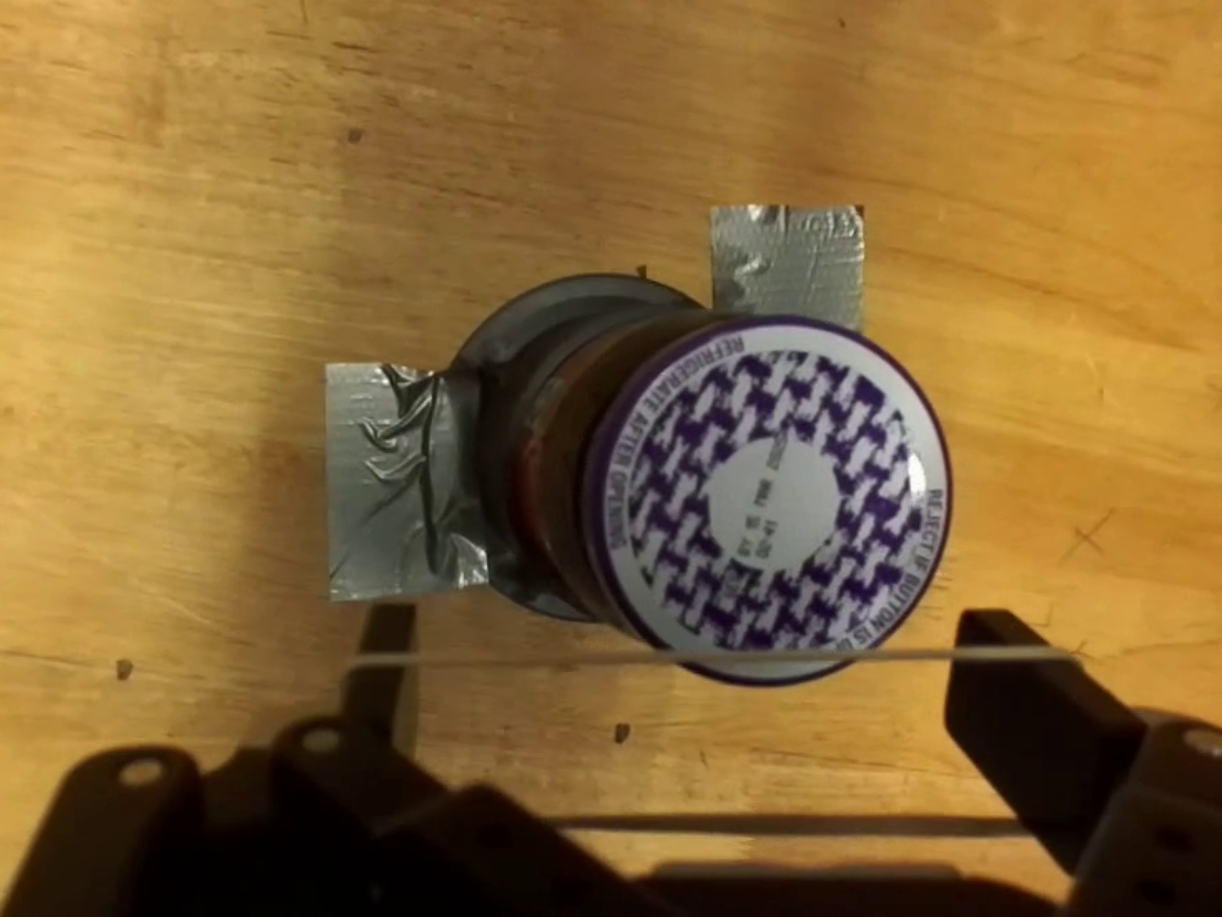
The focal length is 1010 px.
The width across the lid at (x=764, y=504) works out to 65 mm.
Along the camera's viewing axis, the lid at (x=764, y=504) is 173 mm out.
